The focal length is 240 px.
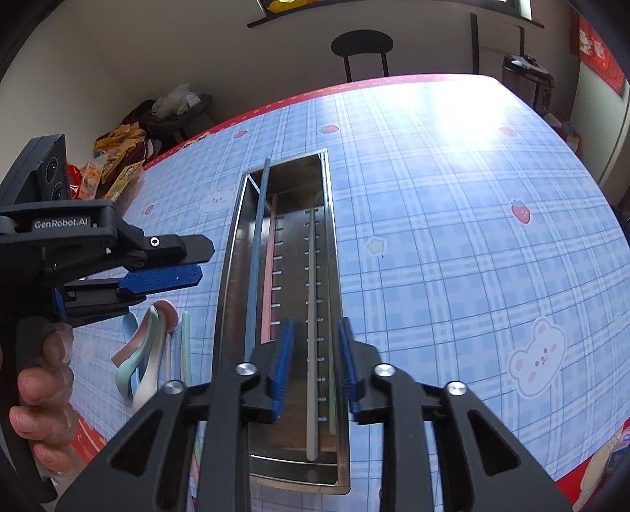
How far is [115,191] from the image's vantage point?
0.417 metres

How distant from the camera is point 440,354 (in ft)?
0.490

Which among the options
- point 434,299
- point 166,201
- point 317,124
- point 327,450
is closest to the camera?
point 327,450

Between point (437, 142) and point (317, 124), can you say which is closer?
point (437, 142)

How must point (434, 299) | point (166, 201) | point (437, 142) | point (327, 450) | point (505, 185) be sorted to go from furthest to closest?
point (166, 201)
point (437, 142)
point (505, 185)
point (434, 299)
point (327, 450)

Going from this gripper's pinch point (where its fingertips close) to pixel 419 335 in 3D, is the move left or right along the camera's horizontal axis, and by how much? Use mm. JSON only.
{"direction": "right", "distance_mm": 77}

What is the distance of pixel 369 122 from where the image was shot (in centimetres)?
29.8

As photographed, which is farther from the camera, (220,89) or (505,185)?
(220,89)

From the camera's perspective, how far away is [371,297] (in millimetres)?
186

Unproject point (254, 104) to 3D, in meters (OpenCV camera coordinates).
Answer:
(-0.294, -0.791, 1.008)

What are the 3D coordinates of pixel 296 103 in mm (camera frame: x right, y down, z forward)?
(-33, -304, 392)

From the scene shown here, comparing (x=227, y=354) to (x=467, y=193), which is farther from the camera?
(x=467, y=193)

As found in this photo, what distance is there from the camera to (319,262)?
0.700 feet

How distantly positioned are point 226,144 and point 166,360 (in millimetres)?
368

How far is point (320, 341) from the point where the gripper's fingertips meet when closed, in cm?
5.7

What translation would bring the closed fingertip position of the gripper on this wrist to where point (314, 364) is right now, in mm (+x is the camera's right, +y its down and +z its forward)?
(-1, 40, 42)

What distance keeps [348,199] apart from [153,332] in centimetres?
25.0

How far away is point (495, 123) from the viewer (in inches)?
9.24

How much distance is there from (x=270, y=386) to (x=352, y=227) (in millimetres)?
175

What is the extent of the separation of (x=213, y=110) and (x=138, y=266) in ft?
4.123

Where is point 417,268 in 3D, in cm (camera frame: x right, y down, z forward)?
(8.5, 0.5, 18.6)

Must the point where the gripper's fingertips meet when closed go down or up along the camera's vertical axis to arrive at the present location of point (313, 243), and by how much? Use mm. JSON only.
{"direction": "up", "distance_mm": 54}

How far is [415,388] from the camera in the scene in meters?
0.065

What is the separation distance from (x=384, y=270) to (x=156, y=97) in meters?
1.407

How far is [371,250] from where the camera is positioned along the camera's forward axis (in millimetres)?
206

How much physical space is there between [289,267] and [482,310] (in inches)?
6.73

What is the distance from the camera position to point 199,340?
0.703 ft
